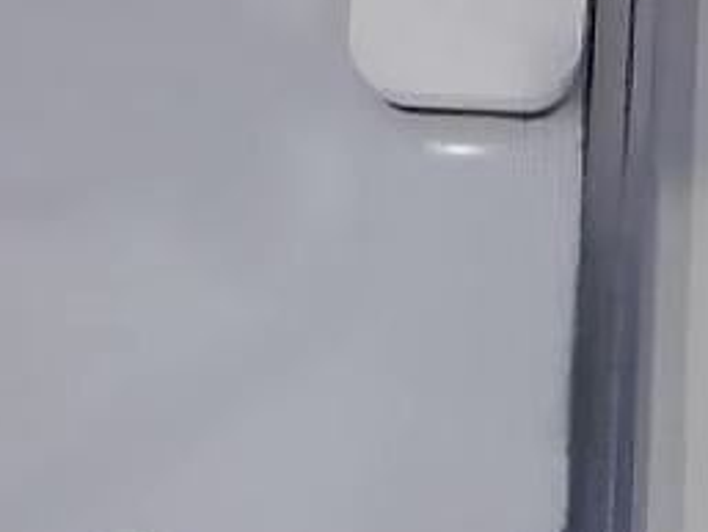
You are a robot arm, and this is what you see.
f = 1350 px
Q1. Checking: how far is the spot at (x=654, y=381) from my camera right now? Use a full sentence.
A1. From where the picture was taken, the spot at (x=654, y=381) is about 34.2 centimeters away.

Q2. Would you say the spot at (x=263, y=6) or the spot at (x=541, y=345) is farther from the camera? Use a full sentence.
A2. Ranking the spot at (x=263, y=6) and the spot at (x=541, y=345) by depth, the farther comes out as the spot at (x=263, y=6).

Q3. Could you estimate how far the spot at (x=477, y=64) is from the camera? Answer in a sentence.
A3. The camera's distance to the spot at (x=477, y=64) comes out to 34.3 centimeters.

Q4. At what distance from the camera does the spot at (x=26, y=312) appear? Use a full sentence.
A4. The distance between the lens and the spot at (x=26, y=312) is 37.1 centimeters.

